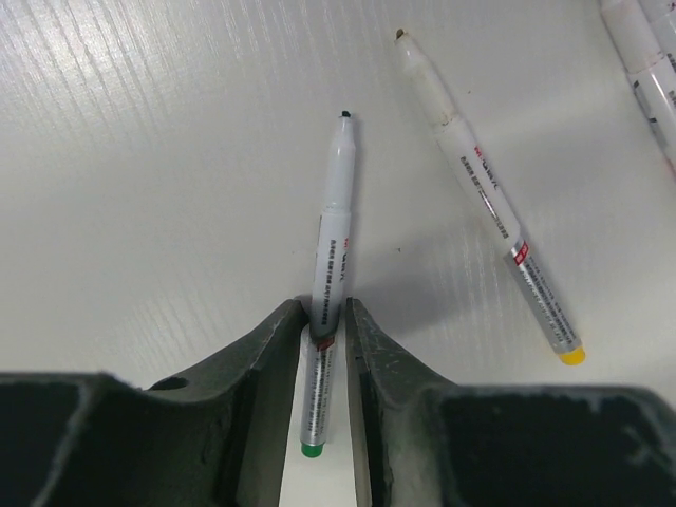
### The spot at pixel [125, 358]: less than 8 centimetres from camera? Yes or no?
No

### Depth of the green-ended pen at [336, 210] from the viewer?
12.9 centimetres.

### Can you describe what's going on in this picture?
A dark two-fingered gripper is positioned around a slim white pen with a green end, lying on a pale surface. Another pen with a yellow end lies to the right, and more white pens are partly visible at the upper right edge.

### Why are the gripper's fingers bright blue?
They aren't blue; they're black.

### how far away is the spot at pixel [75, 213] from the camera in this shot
Depth: 13.3 centimetres.

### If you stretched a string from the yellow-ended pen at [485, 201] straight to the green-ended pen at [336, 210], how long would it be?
Approximately 4.7 centimetres.

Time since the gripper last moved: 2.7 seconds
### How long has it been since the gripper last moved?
It has been 2.7 seconds since the gripper last moved.

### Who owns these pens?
Can't tell from the photo.

